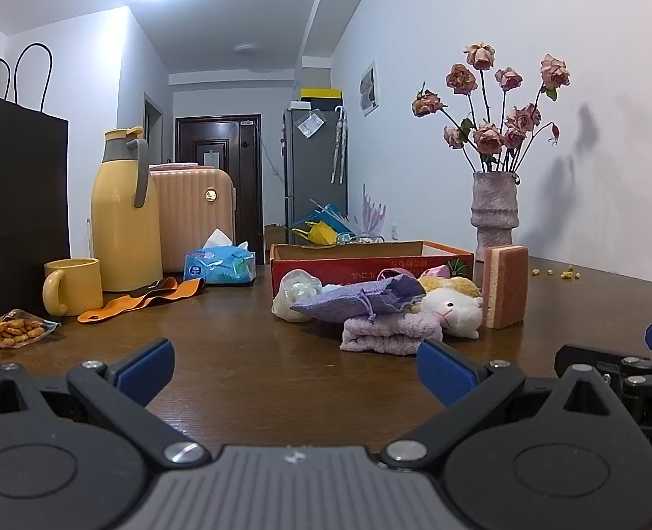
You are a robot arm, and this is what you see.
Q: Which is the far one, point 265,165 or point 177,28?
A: point 265,165
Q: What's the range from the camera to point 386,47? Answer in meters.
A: 2.16 meters
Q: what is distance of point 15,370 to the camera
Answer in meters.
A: 0.07 meters
